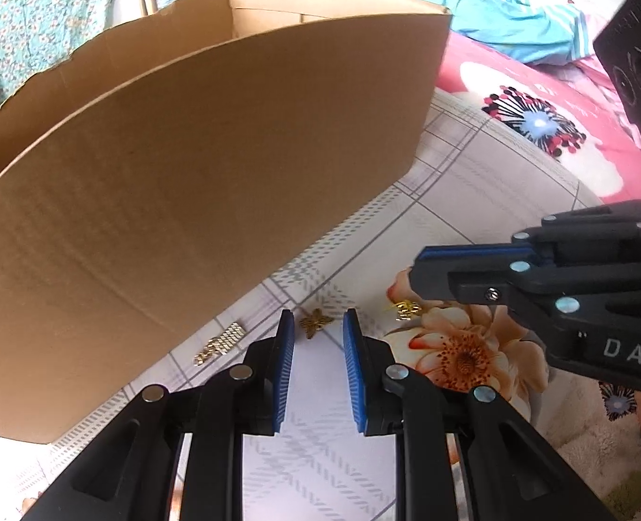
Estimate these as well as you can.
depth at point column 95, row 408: 10.0 centimetres.
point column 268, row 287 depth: 14.2 centimetres.
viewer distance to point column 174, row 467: 5.0 centimetres.
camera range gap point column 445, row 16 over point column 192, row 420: 2.3 centimetres.
